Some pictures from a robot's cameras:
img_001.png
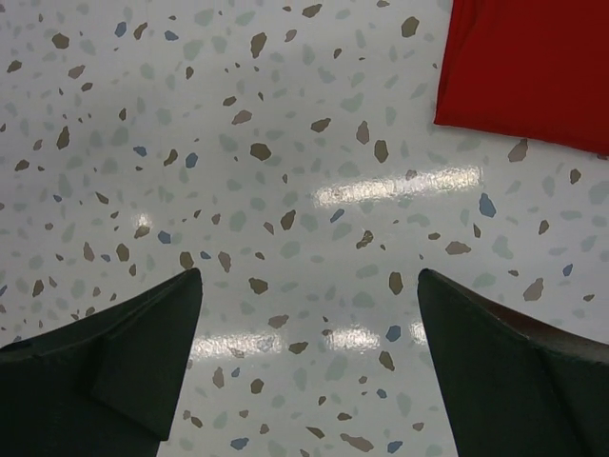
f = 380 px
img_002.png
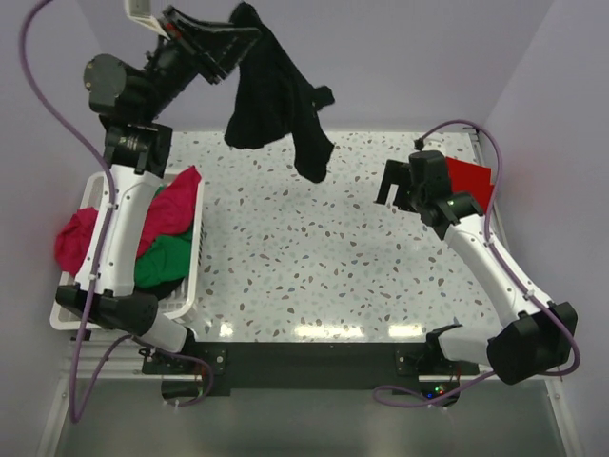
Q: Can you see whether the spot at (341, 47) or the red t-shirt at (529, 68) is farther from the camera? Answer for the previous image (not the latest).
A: the spot at (341, 47)
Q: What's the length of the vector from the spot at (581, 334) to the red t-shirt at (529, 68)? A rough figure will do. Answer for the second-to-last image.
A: about 223 mm
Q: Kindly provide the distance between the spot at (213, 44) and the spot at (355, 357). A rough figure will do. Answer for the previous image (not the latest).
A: about 327 mm
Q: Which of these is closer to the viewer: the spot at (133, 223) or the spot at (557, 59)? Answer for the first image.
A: the spot at (557, 59)
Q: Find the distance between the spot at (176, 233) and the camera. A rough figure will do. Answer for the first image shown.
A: about 372 mm
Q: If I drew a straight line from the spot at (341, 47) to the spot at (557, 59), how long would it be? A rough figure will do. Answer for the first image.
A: about 177 mm
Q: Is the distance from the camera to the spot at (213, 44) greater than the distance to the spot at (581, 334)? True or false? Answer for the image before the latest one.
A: true
